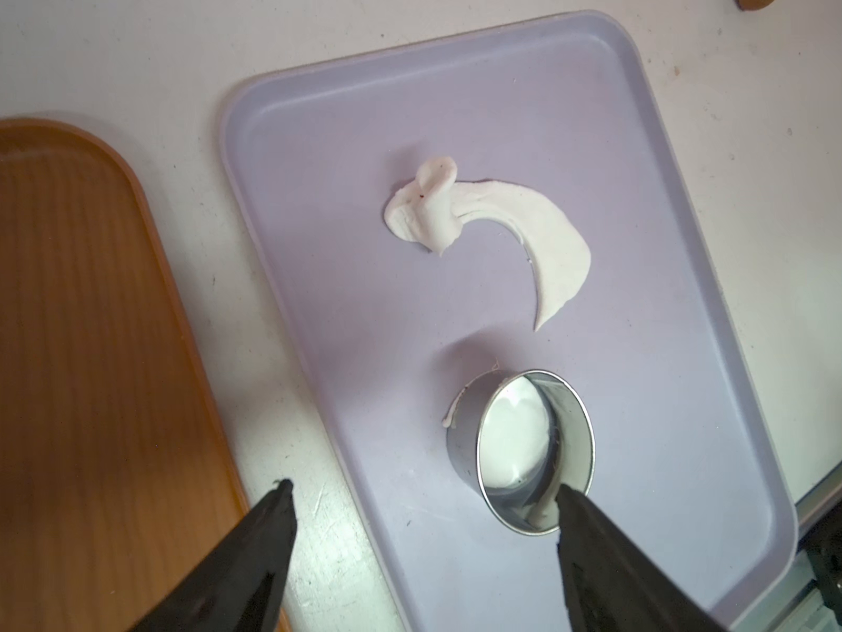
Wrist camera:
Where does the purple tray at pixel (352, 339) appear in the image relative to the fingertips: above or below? In the image, the purple tray at pixel (352, 339) is above the fingertips.
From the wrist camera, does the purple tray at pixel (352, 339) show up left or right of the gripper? The purple tray at pixel (352, 339)? left.
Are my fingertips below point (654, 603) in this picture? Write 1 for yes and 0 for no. 0.
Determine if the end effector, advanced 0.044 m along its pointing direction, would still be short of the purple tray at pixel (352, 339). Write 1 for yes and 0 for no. 1
